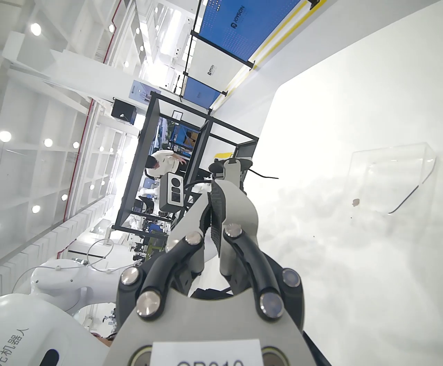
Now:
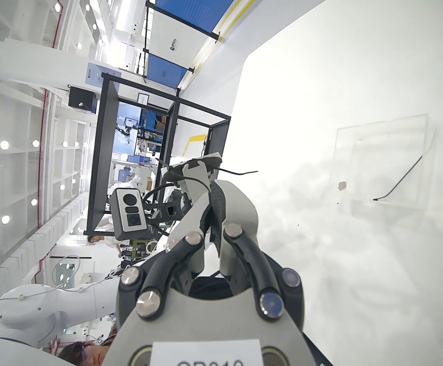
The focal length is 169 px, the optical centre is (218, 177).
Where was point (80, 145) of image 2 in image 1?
[114, 151]
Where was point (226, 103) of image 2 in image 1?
[255, 125]
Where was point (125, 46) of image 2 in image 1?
[166, 68]
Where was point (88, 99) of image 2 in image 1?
[129, 112]
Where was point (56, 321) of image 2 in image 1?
[81, 297]
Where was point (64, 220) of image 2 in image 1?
[88, 218]
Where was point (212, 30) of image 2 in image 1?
[248, 59]
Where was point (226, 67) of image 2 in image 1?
[256, 92]
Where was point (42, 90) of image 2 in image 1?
[88, 99]
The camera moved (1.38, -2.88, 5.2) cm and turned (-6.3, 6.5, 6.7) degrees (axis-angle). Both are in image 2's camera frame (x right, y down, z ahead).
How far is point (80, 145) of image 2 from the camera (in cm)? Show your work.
Match in image 1: (114, 151)
Lens distortion: too large to triangulate
Depth ≈ 426.9 cm
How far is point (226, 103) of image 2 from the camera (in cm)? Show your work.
Match in image 1: (255, 125)
Lens distortion: small
Corrected for the turn = (255, 125) rotated by (6.3, -6.5, -6.7) degrees = (229, 102)
Disparity in x = 229 - 226 = 3 px, too small to triangulate
Depth ≈ 194.0 cm
